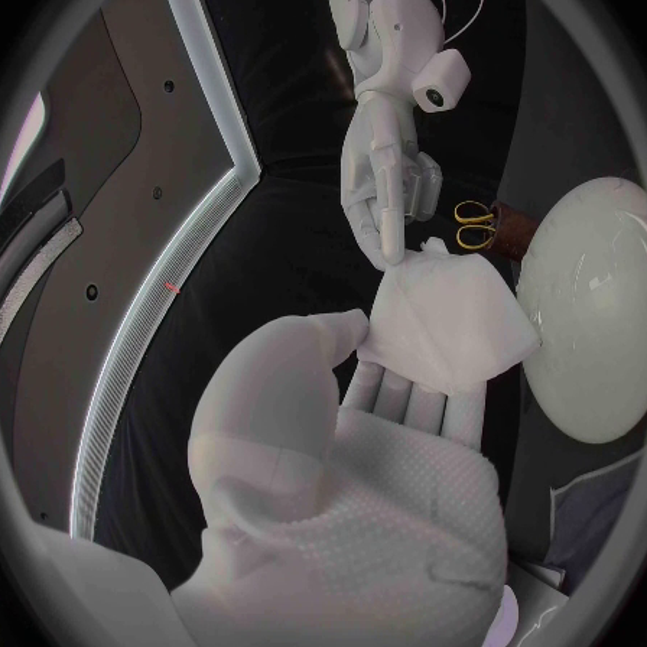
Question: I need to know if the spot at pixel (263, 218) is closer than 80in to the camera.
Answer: Yes.

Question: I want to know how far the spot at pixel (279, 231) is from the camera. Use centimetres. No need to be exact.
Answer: Roughly 105cm from the viewpoint.

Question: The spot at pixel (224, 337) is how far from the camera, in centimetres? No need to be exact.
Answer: Close to 88cm.

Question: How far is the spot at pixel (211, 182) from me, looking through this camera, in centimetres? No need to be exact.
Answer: I'd say 116cm.

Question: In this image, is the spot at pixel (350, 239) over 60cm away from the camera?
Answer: Yes.

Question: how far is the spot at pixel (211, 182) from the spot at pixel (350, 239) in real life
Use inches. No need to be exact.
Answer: It's about 43in.

